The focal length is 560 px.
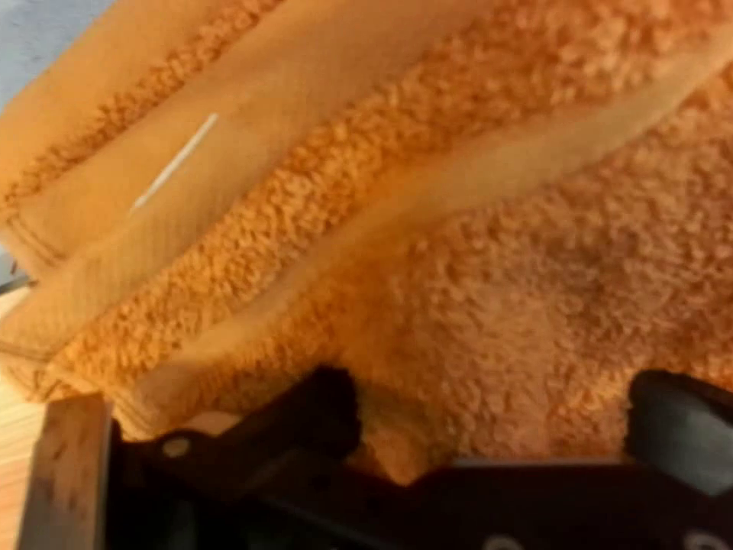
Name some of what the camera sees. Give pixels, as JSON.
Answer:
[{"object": "terry towel", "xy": [539, 266]}]

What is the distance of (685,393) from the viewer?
10.4 cm

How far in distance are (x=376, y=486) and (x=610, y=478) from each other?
0.040m

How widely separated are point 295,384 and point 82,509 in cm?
4.8

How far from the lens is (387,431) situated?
0.122 meters

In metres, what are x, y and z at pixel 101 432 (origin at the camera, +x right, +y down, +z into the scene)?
(-0.047, 0.028, 0.100)

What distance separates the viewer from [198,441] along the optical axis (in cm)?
10.2

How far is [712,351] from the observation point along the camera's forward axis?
0.109 metres

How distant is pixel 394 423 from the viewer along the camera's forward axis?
120 mm

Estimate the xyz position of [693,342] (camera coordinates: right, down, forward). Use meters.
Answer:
(0.064, 0.013, 0.109)

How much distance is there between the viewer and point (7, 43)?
2.208 ft

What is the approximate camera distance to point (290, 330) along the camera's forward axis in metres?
0.118

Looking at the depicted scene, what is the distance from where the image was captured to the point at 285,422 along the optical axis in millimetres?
107
